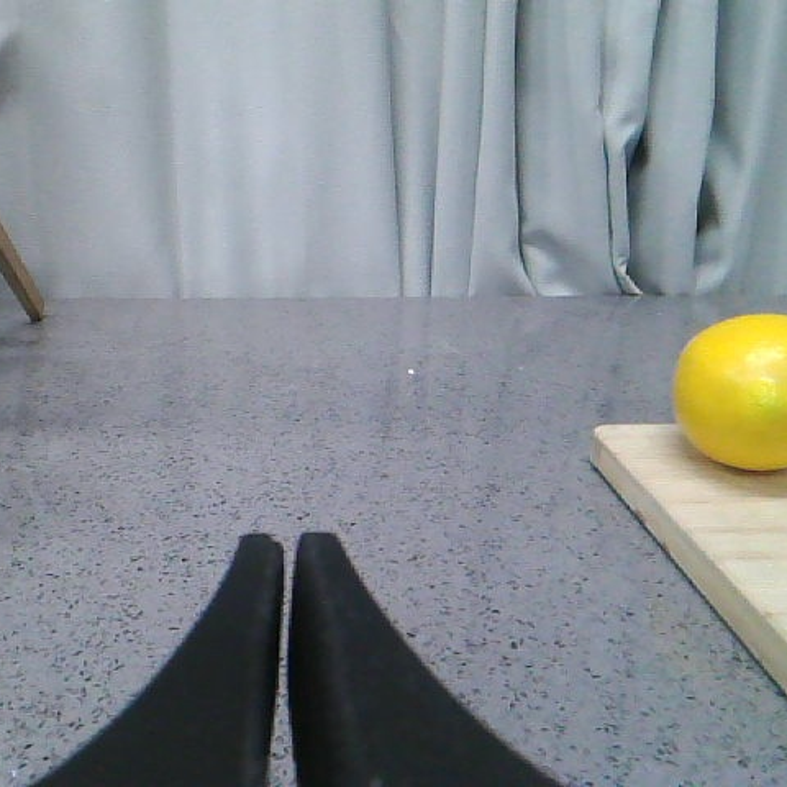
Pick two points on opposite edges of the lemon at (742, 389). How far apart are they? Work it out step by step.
Real size ~ 6.3 cm
Opposite edges: (742, 315), (742, 468)
Size in the image = 468 - 315 = 153 px
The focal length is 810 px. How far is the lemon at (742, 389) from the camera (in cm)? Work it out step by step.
Depth = focal length * real size / size in the image = 810 * 6.3 / 153 = 33.4 cm
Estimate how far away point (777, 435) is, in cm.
30.6
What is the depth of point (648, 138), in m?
0.666
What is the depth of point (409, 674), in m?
0.079
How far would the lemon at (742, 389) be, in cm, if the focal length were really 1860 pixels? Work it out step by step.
Depth = focal length * real size / size in the image = 1860 * 6.3 / 153 = 76.6 cm
